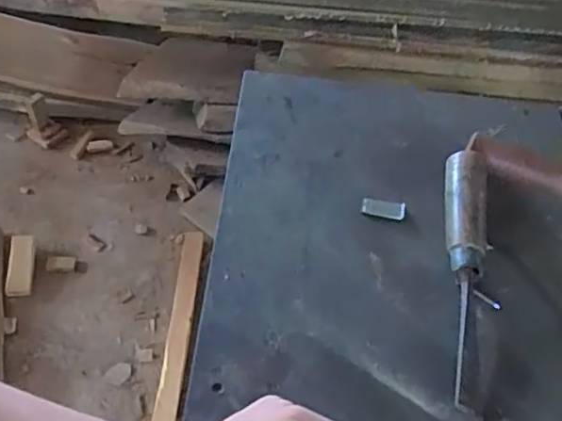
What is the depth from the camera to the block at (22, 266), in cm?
132.1
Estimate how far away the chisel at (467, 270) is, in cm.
47.6
